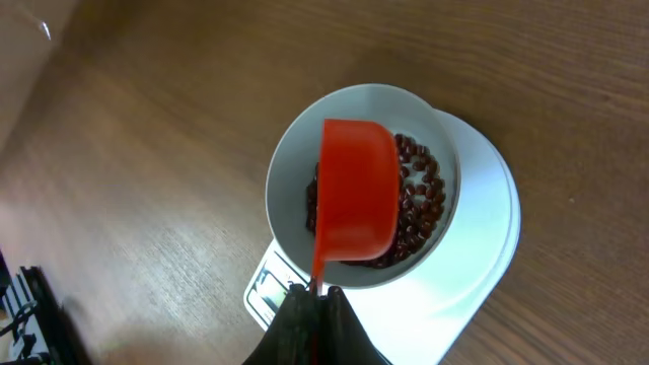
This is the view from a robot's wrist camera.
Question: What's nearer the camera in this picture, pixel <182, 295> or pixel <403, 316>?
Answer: pixel <403, 316>

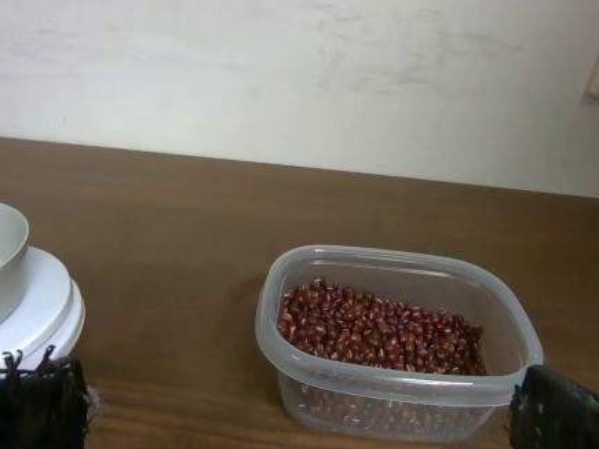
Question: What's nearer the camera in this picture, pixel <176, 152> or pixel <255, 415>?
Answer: pixel <255, 415>

